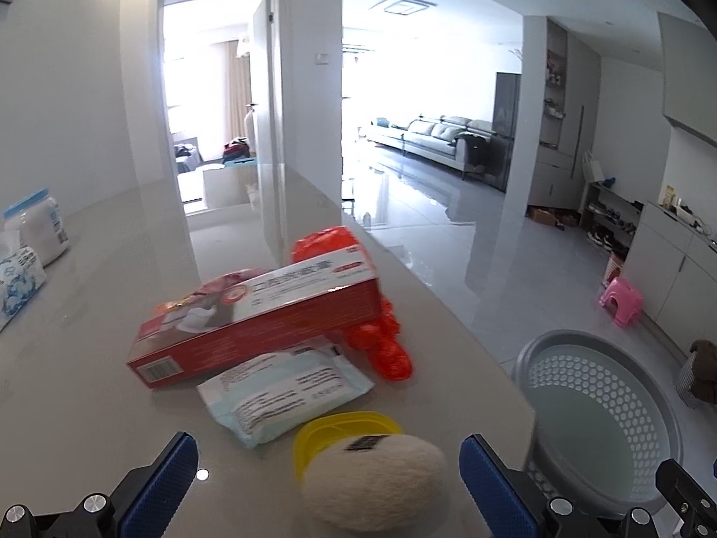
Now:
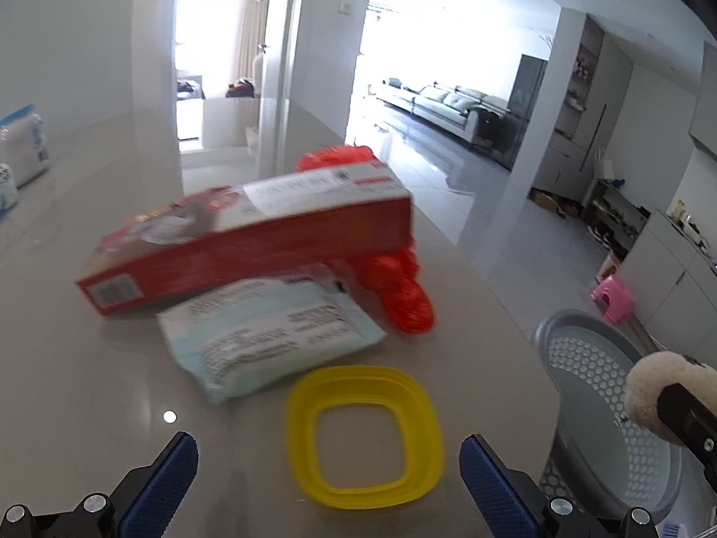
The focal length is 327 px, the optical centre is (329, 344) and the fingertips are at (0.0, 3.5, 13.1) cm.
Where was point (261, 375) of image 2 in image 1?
[280, 425]
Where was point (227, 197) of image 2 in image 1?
[239, 289]
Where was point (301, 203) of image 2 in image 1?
[295, 294]
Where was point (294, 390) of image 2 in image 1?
[299, 435]
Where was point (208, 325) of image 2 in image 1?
[237, 391]
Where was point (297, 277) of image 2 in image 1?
[301, 348]
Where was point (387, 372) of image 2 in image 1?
[372, 415]
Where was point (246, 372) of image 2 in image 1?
[269, 424]
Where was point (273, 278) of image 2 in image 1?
[282, 351]
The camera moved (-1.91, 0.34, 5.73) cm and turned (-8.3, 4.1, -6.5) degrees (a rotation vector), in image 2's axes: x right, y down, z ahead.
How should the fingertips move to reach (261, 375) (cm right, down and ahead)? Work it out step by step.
In image 1: (280, 425)
Lens distortion: small
With the camera's turn undone = (280, 425) rotated by (8.3, -4.1, 6.5) degrees = (251, 370)
Shift in x = 251 - 261 = -10 px
Pixels from centre = 251 - 329 = -78 px
Depth = (focal length * move right - pixels from centre * move ahead) / shift = (327 * (-1.91) - (-78) * 5.73) / (-10) = (-624.57 - (-446.94)) / (-10) = -177.63 / (-10) = 17.8 cm
Right of the camera = (x - centre x) * depth / focal length = (261 - 329) * 17.8 / 327 = -3.7 cm
Down from the camera = (y - centre y) * depth / focal length = (375 - 344) * 17.8 / 327 = 1.7 cm
From the fingertips = (right, down, depth) - fingertips = (-3.7, 1.7, 17.8) - (0.0, 3.5, 13.1) = (-3.7, -1.8, 4.7) cm
Would the fingertips close on that exact spot? no
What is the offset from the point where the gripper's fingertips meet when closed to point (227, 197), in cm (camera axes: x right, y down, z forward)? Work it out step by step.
In image 1: (239, 289)
Lens distortion: too large to triangulate
Estimated depth ≈ 18.2 cm
Right of the camera ≈ -6.4 cm
Down from the camera ≈ -9.2 cm
From the fingertips = (right, down, depth) - fingertips = (-6.4, -9.2, 18.2) - (0.0, 3.5, 13.1) = (-6.4, -12.7, 5.1) cm
Would the fingertips close on that exact spot? no
